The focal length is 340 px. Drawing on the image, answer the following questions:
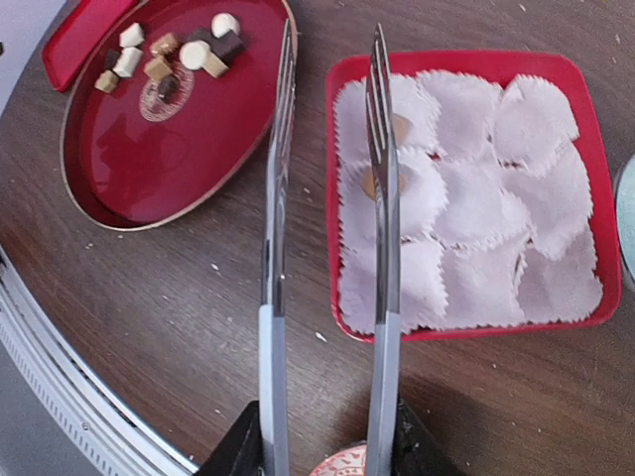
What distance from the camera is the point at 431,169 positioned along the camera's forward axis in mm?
220

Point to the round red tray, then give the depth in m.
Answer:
(149, 149), 0.299 m

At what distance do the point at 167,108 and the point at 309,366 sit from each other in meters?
0.277

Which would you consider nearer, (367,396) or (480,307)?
(480,307)

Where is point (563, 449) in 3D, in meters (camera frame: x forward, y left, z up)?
(0.190, -0.200, -0.178)

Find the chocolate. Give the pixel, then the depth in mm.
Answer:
[193,55], 278 mm

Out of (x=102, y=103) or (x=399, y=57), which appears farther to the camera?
(x=102, y=103)

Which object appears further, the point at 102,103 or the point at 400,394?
the point at 102,103

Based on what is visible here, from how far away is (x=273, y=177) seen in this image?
90mm

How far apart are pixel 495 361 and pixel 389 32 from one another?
0.289 metres

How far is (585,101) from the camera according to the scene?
168mm

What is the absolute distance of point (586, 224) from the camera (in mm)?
184

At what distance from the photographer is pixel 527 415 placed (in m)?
0.203

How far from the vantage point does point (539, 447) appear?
196 millimetres

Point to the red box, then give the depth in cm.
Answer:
(456, 59), 19.8 cm

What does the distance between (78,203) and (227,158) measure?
6.90 inches

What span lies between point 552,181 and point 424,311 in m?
0.129

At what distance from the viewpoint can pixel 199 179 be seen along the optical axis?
11.05 inches

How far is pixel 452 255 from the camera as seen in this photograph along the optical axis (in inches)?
8.29

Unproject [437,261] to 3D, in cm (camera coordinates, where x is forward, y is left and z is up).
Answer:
(21.3, -7.5, -1.7)
